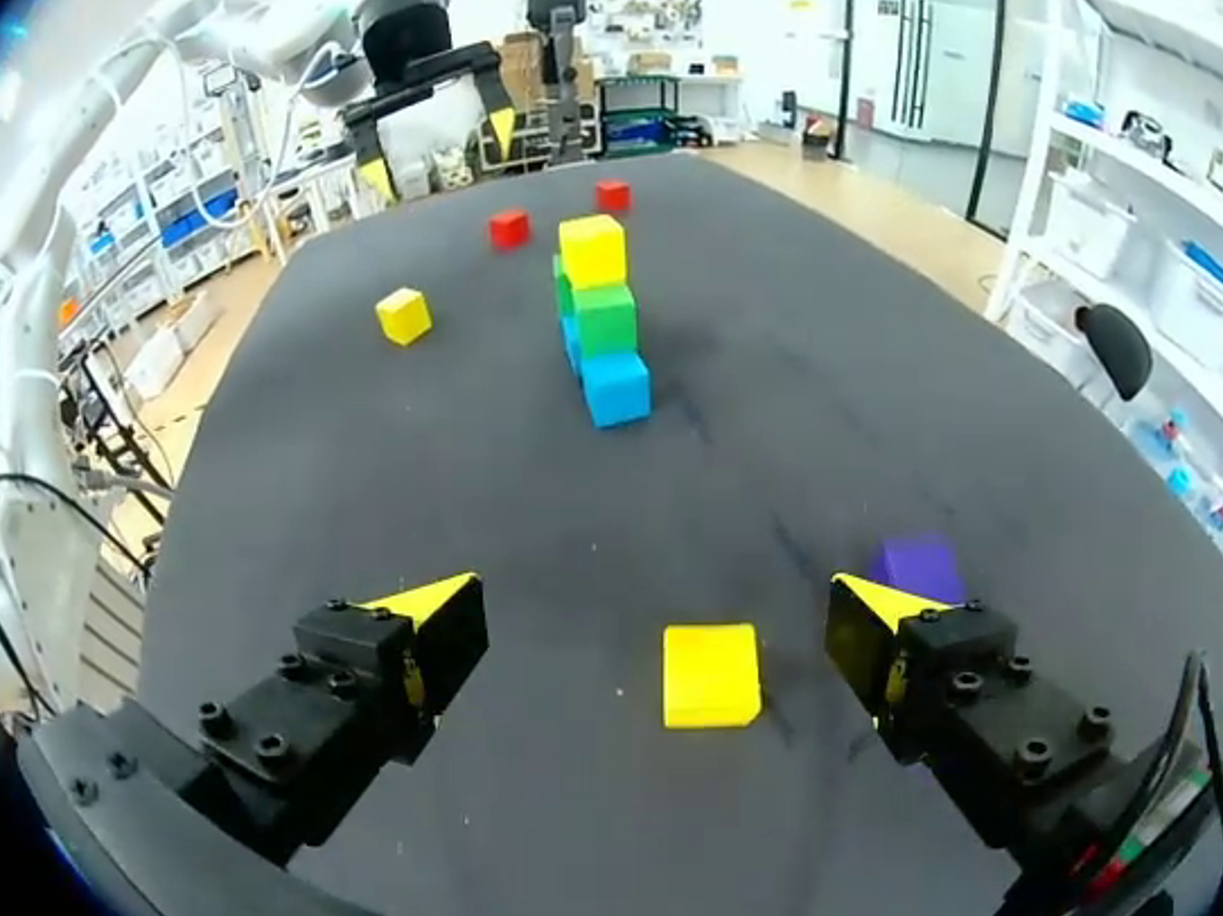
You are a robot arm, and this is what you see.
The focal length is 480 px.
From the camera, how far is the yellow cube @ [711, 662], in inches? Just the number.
5.3
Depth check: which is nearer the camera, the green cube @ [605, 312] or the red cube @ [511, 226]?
green cube
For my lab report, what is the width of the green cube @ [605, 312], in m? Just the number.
0.029
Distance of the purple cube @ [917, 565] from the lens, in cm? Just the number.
15.7
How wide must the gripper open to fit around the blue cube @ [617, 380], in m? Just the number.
0.034
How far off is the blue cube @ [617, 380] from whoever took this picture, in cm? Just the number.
24.1
